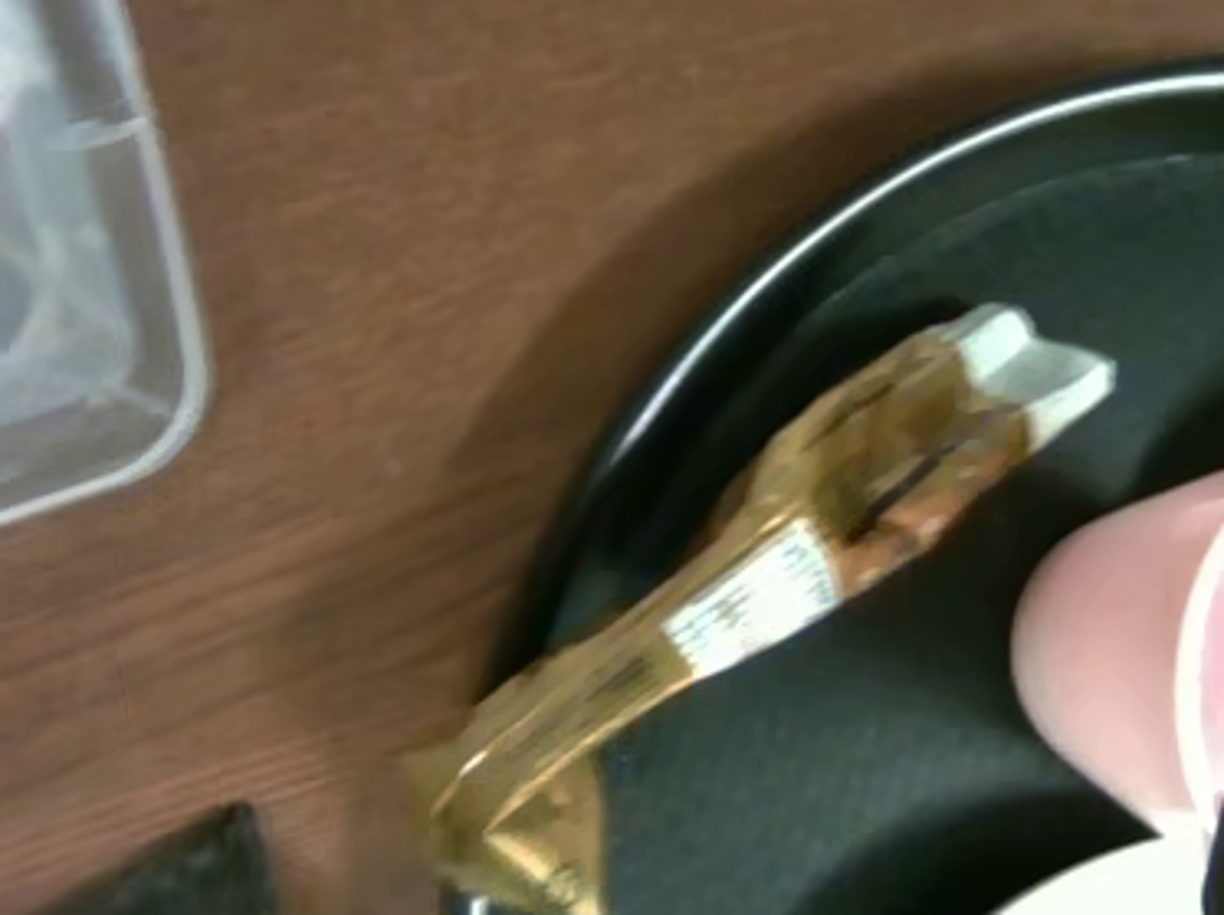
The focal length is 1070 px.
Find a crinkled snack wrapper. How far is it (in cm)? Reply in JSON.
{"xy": [910, 441], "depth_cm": 20.1}
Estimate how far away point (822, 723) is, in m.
0.224
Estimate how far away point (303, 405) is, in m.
0.220
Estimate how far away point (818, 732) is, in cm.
22.3
